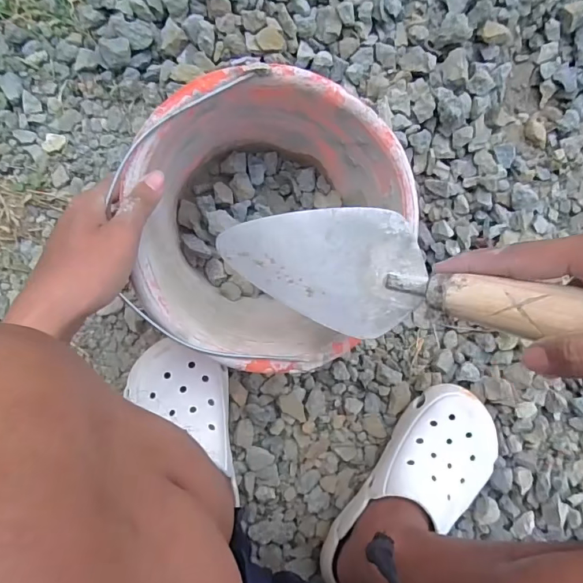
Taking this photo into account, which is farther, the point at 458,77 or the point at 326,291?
the point at 458,77

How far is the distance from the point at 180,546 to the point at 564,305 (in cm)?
19.3

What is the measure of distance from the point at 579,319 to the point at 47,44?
58.7 cm

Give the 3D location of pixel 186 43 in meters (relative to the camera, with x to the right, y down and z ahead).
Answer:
(-0.115, -0.274, 0.498)

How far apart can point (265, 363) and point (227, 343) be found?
0.120ft

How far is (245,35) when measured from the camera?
0.492 meters

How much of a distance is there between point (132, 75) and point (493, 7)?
0.402 m

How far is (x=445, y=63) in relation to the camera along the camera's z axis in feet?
1.608

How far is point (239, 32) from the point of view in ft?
1.618

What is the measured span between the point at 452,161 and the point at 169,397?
403 mm

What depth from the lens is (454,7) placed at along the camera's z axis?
497 millimetres

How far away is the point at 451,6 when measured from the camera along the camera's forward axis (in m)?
0.498

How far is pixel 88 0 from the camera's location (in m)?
0.510

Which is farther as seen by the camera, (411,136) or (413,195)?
(411,136)

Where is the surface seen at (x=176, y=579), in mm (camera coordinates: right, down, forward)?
(-31, 79, 122)

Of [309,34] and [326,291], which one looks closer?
[326,291]

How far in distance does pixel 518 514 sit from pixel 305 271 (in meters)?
0.423

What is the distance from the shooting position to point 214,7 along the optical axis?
0.482 m

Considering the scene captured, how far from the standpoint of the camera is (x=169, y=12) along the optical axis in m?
0.491

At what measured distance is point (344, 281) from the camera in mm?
323

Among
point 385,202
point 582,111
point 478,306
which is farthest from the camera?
point 582,111

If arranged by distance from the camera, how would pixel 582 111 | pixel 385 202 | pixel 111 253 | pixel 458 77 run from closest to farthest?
pixel 111 253 < pixel 385 202 < pixel 458 77 < pixel 582 111

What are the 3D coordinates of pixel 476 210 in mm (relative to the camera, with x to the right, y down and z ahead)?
(219, -95, 531)
